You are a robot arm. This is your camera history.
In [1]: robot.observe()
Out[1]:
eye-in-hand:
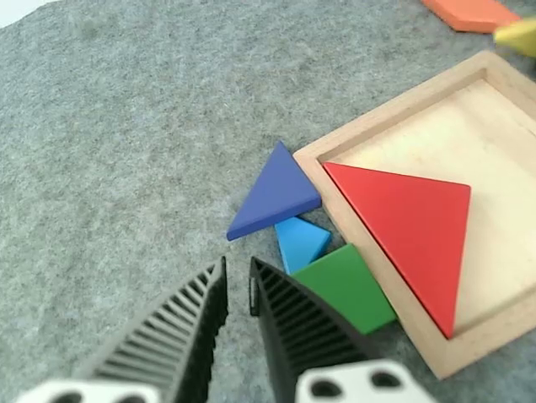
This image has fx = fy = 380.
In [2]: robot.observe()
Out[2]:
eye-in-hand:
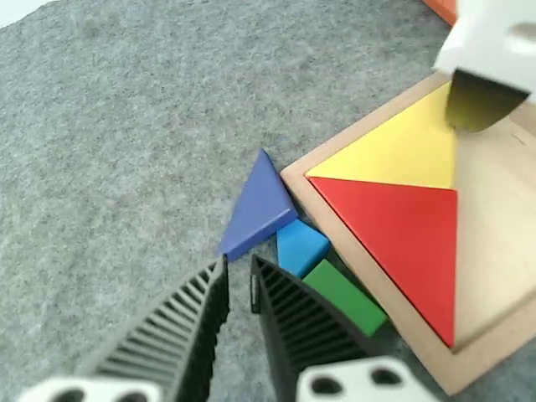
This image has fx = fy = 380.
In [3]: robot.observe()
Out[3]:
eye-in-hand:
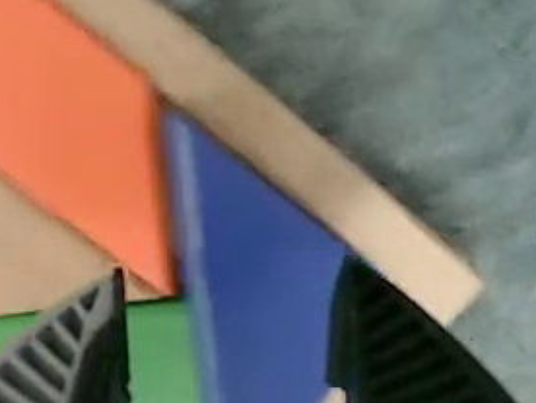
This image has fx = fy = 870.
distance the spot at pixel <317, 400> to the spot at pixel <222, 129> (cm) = 4.9
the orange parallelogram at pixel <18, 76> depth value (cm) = 13.1
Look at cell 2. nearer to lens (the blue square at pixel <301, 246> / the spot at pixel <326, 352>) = spot at pixel <326, 352>
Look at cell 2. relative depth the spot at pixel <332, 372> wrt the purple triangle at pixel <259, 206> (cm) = -11.4
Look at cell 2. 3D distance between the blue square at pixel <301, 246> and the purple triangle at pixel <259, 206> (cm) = 2.9
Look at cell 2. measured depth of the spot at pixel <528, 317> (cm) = 14.7
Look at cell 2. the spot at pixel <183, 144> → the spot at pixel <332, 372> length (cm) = 18.9
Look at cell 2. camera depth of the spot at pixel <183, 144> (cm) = 23.7
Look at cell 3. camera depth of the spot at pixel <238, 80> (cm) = 13.6
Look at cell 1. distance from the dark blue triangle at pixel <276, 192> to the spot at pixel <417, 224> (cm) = 6.8
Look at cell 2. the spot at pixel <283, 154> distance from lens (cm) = 21.5
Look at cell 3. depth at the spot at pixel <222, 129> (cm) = 13.9
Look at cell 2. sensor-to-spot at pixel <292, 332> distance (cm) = 9.2
